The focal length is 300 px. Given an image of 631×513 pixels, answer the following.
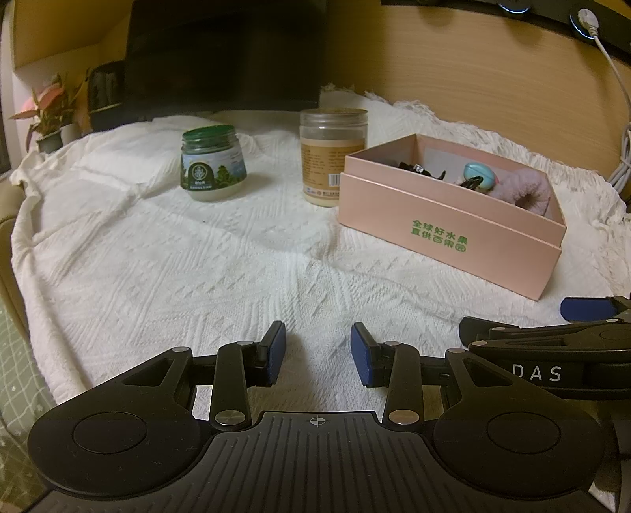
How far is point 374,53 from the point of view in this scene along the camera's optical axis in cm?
43.8

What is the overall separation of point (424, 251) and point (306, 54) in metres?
0.343

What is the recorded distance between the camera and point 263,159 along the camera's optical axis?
0.459m

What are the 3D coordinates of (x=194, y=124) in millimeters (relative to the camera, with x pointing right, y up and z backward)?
(-261, 295, -540)

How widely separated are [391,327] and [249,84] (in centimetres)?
47.0

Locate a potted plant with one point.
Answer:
(49, 115)

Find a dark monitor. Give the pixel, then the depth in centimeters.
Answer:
(225, 55), 43.2 centimeters

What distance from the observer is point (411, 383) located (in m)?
0.077

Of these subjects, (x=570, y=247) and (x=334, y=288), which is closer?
(x=334, y=288)

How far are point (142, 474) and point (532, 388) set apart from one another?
0.316 ft

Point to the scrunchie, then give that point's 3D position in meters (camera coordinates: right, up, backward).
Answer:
(532,191), at (0.226, 0.075, -0.244)

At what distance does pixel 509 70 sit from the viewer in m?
0.320

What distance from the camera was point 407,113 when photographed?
16.25 inches

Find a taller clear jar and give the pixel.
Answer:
[333,152]

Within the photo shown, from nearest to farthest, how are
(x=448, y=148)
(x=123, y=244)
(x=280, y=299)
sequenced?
(x=280, y=299) → (x=123, y=244) → (x=448, y=148)

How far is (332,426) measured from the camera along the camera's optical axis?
59 mm

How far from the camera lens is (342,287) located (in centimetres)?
20.4

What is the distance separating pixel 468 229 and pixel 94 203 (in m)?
0.478

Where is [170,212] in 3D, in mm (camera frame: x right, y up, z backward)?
(-172, 60, -314)

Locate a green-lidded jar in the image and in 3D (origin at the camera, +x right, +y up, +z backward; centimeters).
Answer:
[213, 162], at (-12.0, 11.7, -31.4)

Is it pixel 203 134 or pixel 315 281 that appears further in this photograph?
pixel 203 134

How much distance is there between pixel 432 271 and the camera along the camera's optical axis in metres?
0.229
